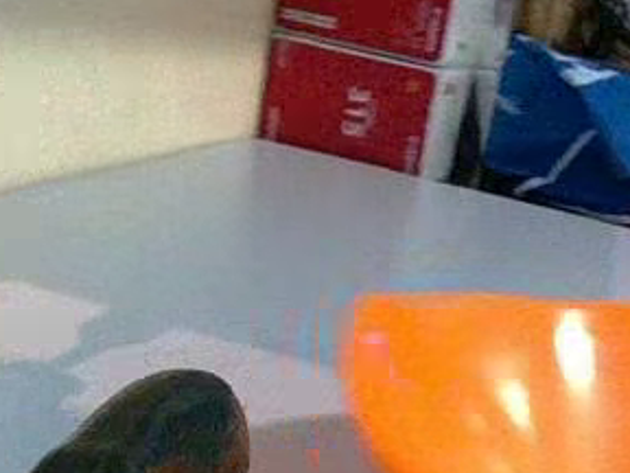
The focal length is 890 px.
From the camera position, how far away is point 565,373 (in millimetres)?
267

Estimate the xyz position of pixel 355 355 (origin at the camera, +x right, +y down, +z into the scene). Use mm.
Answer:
(10, 29, 216)

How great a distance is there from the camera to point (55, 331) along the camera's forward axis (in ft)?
1.133

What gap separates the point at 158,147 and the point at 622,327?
490 mm

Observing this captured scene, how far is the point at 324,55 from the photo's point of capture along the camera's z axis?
826mm

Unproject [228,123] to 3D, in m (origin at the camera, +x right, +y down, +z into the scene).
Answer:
(-0.072, -0.096, 0.807)

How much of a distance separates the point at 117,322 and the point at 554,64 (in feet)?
1.973

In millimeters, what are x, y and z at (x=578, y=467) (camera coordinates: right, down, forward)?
(79, 70, 255)

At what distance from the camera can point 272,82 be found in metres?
0.844

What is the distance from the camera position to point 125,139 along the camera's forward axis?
65.2cm

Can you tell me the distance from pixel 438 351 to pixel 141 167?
430 millimetres

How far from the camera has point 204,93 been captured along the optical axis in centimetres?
76.0

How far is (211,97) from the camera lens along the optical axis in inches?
30.44

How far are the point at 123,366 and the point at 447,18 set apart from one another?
0.552 m

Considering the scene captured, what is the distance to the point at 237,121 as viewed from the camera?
2.683 feet

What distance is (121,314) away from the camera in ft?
1.220
